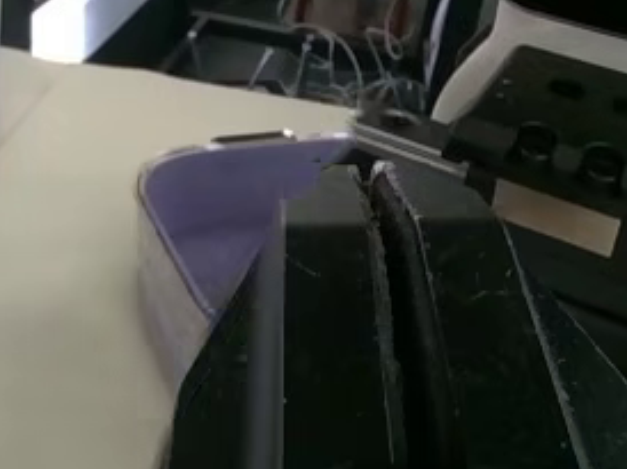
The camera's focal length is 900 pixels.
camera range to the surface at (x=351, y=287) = 6.9 centimetres
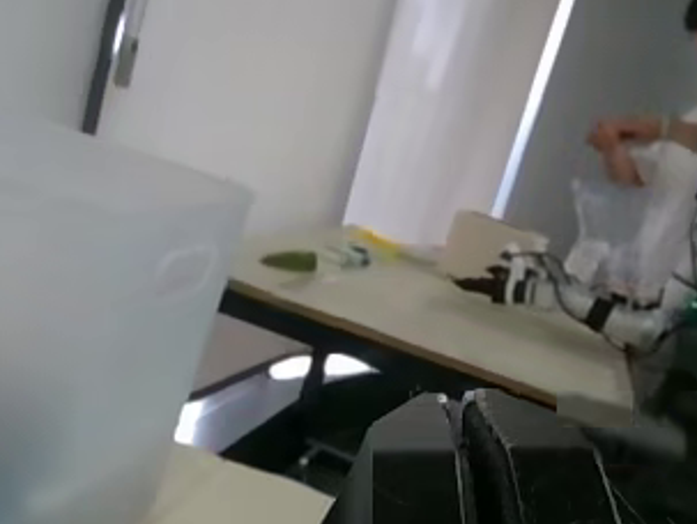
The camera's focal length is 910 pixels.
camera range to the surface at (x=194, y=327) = 53.6 centimetres
